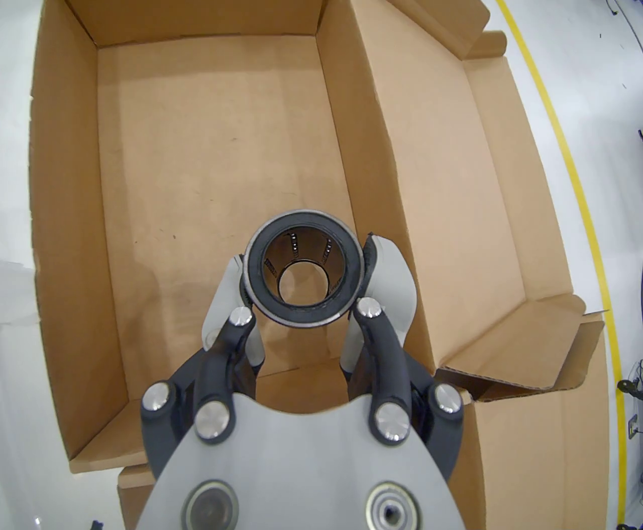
Q: Distance from camera to the surface at <144, 127>: does it exceed 3 in? Format: JSON
A: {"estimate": true}
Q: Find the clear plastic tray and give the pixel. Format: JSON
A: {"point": null}
Q: Give the pixel coordinates of the cylindrical bearing. Format: JSON
A: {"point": [354, 266]}
Q: The surface at <302, 291> — depth? I need it in inches. Format: JSON
A: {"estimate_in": 8.0}
